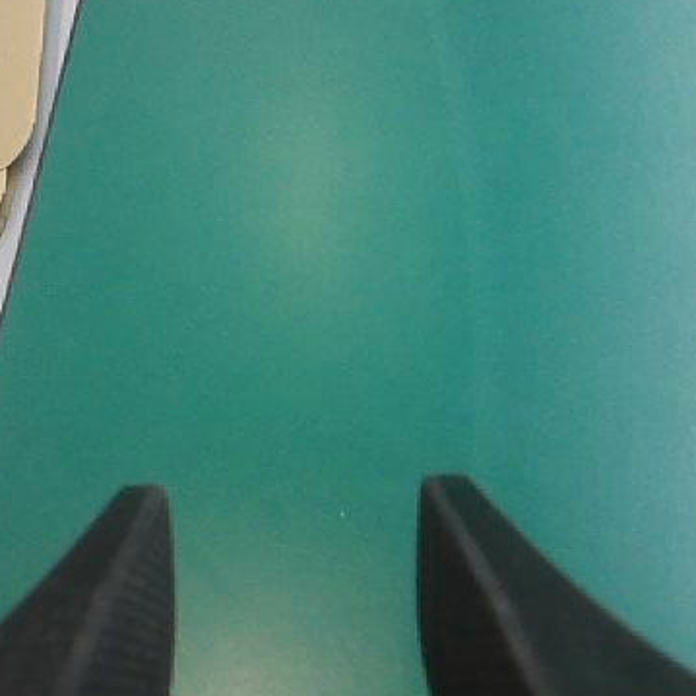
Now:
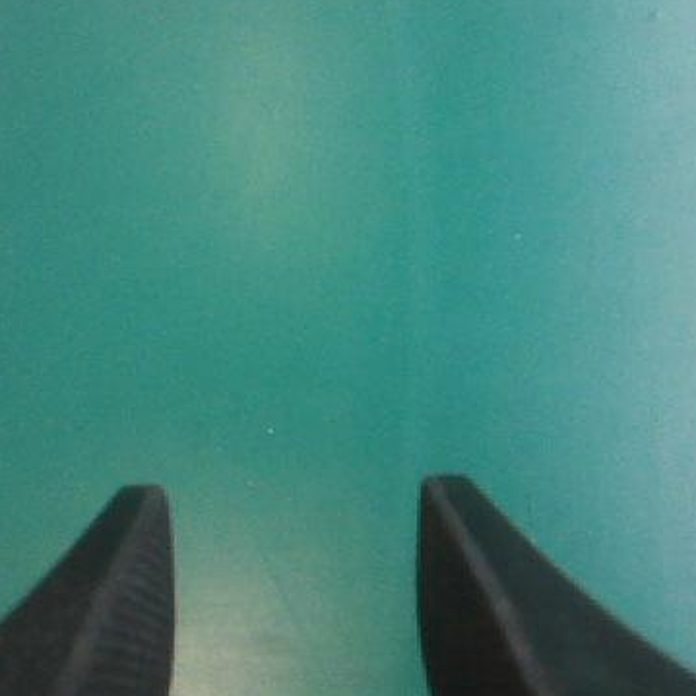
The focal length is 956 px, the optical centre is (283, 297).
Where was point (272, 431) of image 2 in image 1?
[342, 511]
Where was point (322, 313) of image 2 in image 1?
[390, 402]
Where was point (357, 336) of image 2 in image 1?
[422, 425]
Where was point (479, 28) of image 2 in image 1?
[537, 144]
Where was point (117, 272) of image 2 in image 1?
[199, 357]
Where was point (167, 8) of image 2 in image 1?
[249, 117]
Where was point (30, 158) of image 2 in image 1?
[120, 249]
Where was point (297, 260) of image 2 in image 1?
[367, 352]
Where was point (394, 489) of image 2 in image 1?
hidden
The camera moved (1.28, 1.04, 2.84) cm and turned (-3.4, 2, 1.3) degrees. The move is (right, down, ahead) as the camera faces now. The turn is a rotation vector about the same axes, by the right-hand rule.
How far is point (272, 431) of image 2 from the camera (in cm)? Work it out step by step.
In image 1: (342, 511)
Lens distortion: small
With the camera's turn undone = (342, 511) rotated by (3.4, -2, -1.3) degrees = (312, 451)
Parallax in x = 312 − 272 = 40 px
Pixels from centre = 312 − 283 = 29 px
Depth = (focal length × move right − pixels from centre × move ahead) / parallax = (956 × 1.28 − 29 × 2.84) / 40 = (1223.68 − 82.36) / 40 = 1141.32 / 40 = 28.5 cm
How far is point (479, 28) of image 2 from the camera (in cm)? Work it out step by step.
In image 1: (537, 144)
Lens distortion: small
With the camera's turn undone = (537, 144) rotated by (3.4, -2, -1.3) degrees = (500, 81)
Parallax in y = 81 − 28 = 53 px
Pixels from centre = 81 − 297 = -216 px
Depth = (focal length × move down − pixels from centre × move ahead) / parallax = (956 × 1.04 − (-216) × 2.84) / 53 = (994.24 − (-613.44)) / 53 = 1607.68 / 53 = 30.3 cm
